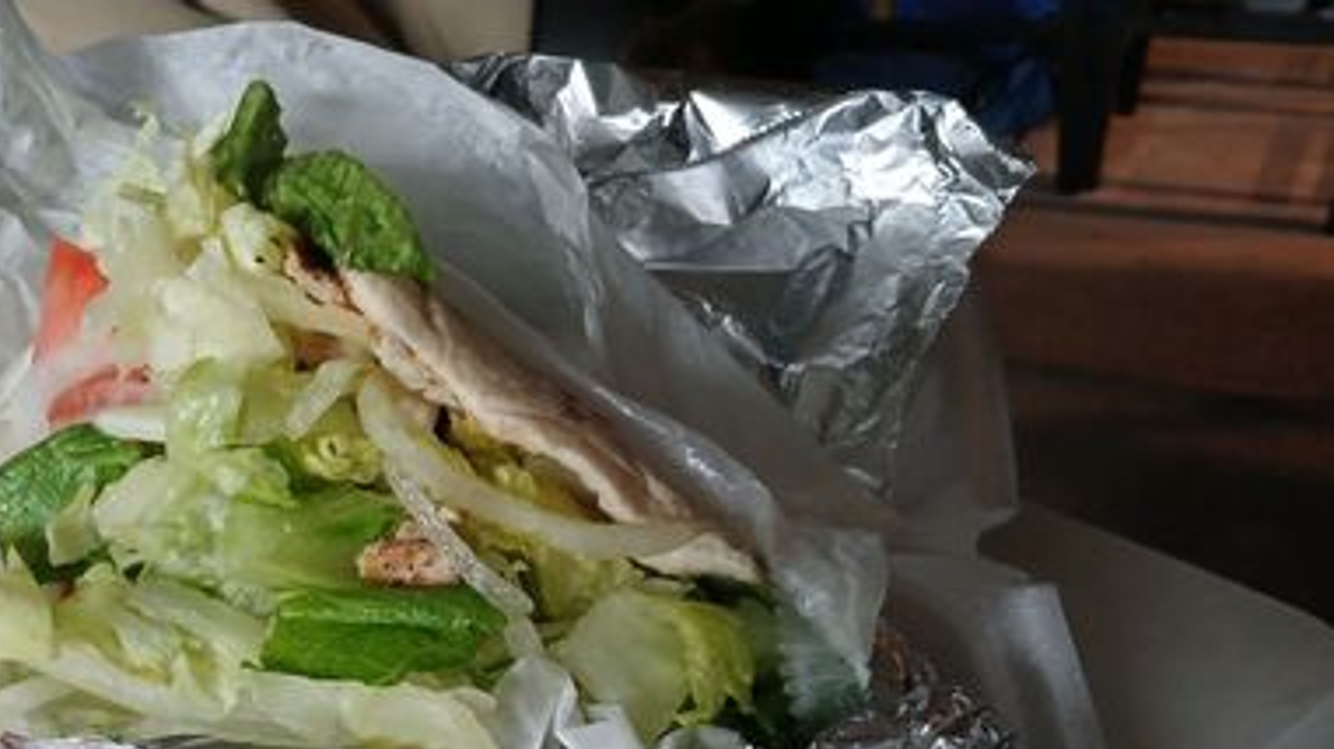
**Question:** How far away does the tomato slice at (64,295) sit from the point where this was shot in millimetres?
**Answer:** 475 mm.

